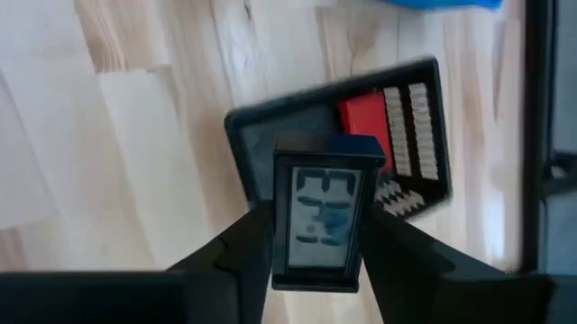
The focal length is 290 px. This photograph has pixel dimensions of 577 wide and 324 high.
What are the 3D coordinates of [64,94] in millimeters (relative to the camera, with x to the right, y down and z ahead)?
(-133, -42, 172)

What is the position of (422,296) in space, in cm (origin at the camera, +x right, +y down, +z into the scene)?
(2.9, 2.9, 6.3)

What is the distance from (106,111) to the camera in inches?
7.13

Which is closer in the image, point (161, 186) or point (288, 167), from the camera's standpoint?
point (288, 167)

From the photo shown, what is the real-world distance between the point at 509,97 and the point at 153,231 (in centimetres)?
37.7

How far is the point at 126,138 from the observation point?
7.38 inches

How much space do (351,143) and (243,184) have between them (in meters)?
0.088

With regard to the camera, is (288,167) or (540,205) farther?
(540,205)

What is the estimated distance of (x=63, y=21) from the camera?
0.167 metres

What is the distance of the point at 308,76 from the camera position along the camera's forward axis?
0.228m

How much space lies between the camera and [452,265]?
6.1 cm

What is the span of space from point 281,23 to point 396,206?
164 mm

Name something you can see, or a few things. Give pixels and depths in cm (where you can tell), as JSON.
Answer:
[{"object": "red block", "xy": [362, 130]}, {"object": "grey display", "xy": [325, 220], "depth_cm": 9.9}]

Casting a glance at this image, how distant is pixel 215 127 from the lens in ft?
0.681

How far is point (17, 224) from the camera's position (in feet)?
0.568

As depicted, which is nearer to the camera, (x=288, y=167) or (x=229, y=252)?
(x=229, y=252)

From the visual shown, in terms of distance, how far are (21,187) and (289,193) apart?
17.5 centimetres

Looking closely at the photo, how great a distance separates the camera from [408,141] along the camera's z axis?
0.242 metres
